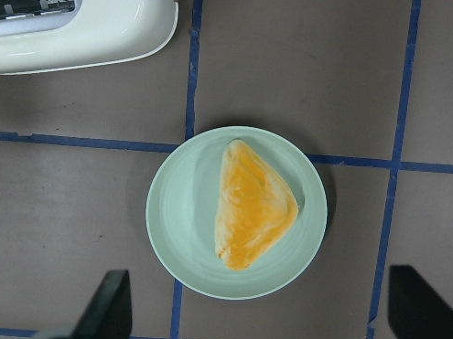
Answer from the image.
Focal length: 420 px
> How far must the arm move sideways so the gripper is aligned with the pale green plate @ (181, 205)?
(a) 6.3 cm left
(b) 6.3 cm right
a
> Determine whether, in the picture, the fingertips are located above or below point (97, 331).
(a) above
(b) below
a
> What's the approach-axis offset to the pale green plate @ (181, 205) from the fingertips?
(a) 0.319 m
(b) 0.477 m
a
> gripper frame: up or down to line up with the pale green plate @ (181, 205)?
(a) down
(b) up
a
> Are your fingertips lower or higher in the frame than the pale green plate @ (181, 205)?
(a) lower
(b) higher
a
